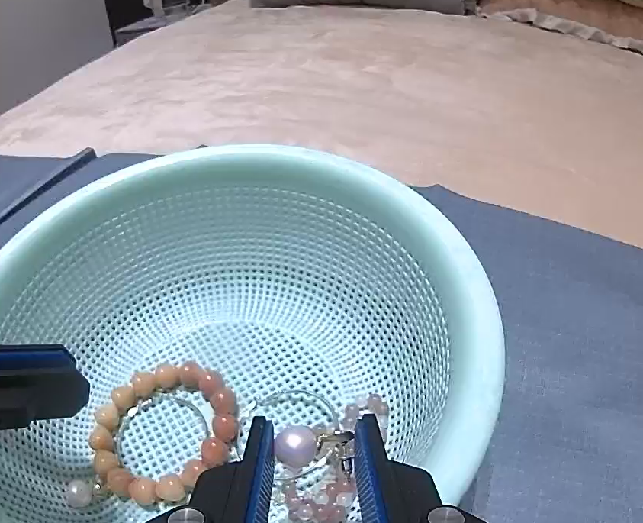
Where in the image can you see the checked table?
Checked table not found.
From where this photo was taken, how far away is the small white pearl? Measure in meters. A rough figure will do.
Approx. 0.15 m.
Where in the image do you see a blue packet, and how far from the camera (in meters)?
Not in view.
